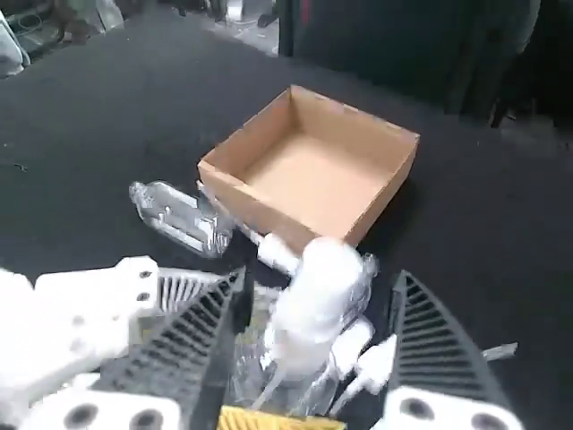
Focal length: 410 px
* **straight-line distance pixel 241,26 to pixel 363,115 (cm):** 172.8
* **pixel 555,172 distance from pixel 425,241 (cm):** 15.4
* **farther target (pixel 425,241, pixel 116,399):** pixel 425,241
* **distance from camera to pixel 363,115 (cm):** 37.4
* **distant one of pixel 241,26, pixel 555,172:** pixel 241,26
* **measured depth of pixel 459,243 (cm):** 34.4
